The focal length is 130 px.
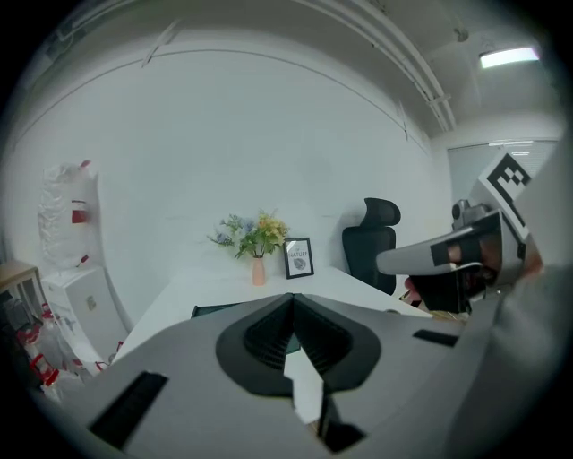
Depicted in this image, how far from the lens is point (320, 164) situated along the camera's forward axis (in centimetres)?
73.9

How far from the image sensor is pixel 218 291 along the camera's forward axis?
0.491 meters

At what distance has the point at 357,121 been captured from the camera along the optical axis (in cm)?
82.7

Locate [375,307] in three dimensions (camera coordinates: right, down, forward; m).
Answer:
(0.312, 0.282, 0.393)

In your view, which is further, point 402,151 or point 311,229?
point 402,151

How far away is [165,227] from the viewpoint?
482 millimetres

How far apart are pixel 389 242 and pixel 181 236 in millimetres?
1248

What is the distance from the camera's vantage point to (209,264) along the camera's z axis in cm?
56.8

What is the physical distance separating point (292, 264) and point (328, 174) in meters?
0.563

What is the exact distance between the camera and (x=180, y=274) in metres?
0.517

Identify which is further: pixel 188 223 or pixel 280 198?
pixel 280 198

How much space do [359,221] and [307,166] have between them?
52.7cm

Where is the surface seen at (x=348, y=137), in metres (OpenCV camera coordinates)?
(0.426, -0.638, 0.801)

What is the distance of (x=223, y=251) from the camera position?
589 millimetres

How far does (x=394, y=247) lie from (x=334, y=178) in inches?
26.51

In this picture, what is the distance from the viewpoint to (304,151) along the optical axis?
2.279 feet

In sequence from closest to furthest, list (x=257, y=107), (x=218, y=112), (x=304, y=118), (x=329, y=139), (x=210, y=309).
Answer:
(x=210, y=309) → (x=218, y=112) → (x=257, y=107) → (x=304, y=118) → (x=329, y=139)

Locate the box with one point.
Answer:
(210, 310)
